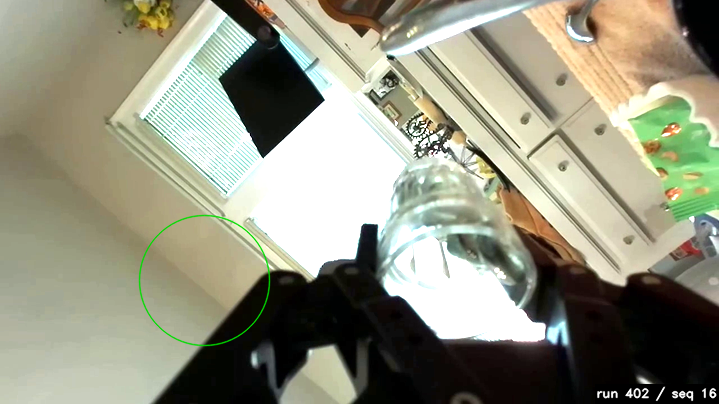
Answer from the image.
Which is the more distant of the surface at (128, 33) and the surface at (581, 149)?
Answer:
The surface at (128, 33).
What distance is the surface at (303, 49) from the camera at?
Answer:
191 cm.
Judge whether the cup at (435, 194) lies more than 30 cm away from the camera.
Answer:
Nope
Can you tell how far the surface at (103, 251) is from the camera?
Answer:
Its depth is about 218 cm.
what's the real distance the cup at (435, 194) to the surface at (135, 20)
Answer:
Around 239 cm.
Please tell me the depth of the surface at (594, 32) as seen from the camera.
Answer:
Depth: 39 cm.
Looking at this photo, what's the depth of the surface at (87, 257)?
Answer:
Depth: 208 cm.
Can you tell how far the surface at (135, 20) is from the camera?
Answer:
Somewhere near 205 cm.
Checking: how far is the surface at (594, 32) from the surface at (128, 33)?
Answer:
approx 235 cm
